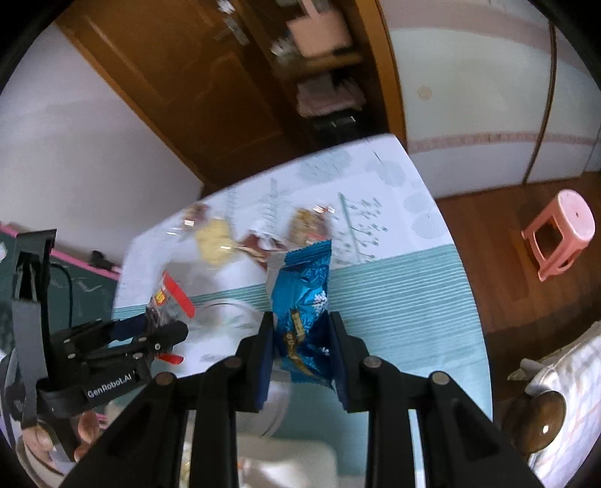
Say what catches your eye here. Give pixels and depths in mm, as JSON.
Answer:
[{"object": "blue packet", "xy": [302, 296], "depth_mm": 119}]

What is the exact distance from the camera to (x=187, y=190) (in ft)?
4.63

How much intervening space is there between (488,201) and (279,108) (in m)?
1.23

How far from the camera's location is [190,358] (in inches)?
10.71

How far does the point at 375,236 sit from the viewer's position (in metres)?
0.25

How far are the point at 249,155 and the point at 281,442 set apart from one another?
1.56m

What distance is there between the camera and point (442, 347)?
17.4 centimetres

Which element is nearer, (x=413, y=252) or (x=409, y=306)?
(x=409, y=306)

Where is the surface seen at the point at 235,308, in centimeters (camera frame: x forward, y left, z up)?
(27.8, 8.3, -6.4)

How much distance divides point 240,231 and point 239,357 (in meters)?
0.28

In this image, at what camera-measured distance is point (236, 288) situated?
0.953ft

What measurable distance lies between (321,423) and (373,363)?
0.17 metres

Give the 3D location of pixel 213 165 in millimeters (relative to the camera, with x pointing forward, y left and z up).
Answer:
(1467, 624, 662)

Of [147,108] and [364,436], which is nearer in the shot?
[364,436]

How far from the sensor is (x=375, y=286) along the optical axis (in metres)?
0.23

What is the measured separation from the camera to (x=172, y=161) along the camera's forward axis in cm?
127.9

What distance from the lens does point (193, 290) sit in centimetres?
32.2

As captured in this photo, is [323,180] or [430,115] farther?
[430,115]
